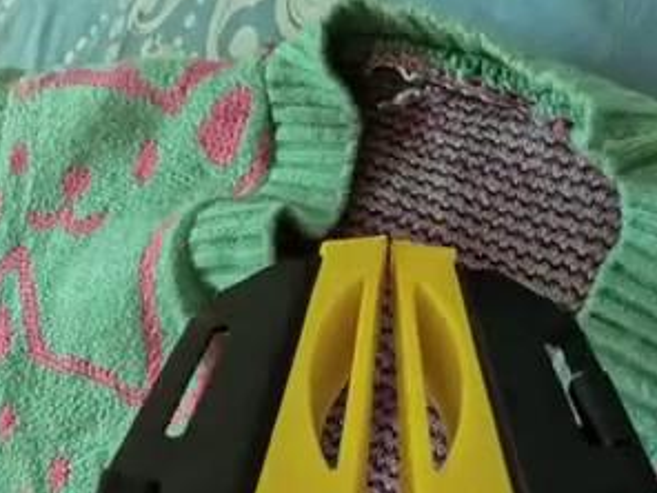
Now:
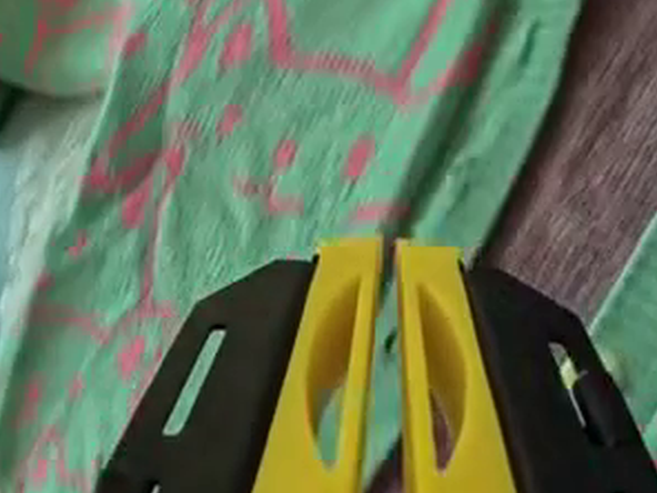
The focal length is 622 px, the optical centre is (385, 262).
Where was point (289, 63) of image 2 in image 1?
[46, 361]
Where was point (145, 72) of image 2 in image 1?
out of view
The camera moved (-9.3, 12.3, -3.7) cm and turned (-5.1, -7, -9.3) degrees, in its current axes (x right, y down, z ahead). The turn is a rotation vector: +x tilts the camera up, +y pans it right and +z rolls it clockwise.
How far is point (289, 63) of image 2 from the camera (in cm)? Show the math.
In image 1: (46, 361)
Lens distortion: too large to triangulate
Estimated depth ~ 38.1 cm
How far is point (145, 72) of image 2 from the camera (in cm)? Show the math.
In image 1: out of view, so can't triangulate
Estimated depth ~ 43.5 cm
